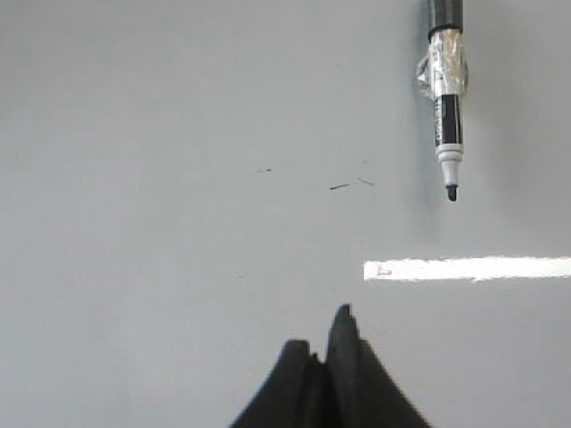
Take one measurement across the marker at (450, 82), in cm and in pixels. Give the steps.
Actual span: about 2.4 cm
Opposite edges: (422, 82), (466, 82)
Span in pixels = 466 - 422 = 44 px
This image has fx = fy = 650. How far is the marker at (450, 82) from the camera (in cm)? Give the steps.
Depth = focal length * actual span / span in pixels = 650 * 2.4 / 44 = 35.5 cm
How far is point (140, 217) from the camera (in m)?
0.368
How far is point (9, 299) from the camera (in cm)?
36.0
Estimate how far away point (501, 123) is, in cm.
37.6
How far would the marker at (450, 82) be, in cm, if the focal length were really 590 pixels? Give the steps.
Depth = focal length * actual span / span in pixels = 590 * 2.4 / 44 = 32.2 cm
